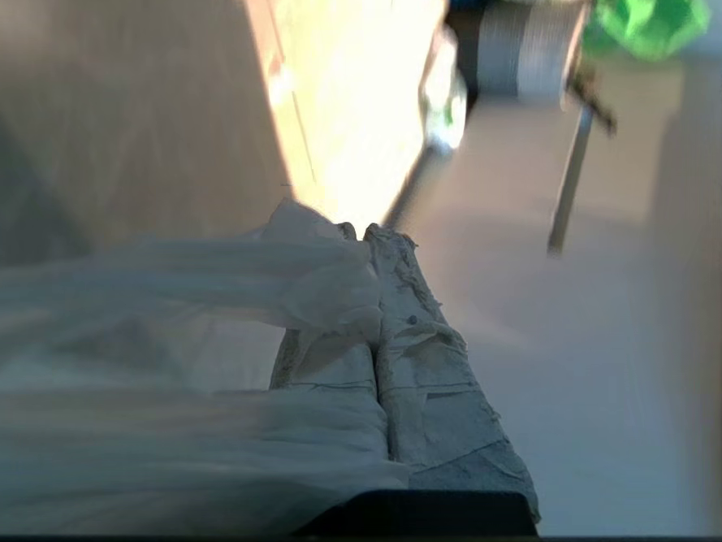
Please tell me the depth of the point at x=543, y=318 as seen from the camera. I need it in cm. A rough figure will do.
approximately 121 centimetres
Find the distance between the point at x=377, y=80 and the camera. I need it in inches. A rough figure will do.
approximately 49 inches
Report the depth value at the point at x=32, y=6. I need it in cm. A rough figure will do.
approximately 47 centimetres
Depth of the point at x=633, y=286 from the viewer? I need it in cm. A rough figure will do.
approximately 124 centimetres
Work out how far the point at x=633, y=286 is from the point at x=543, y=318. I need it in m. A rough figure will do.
approximately 0.22 metres
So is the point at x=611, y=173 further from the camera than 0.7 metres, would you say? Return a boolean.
true
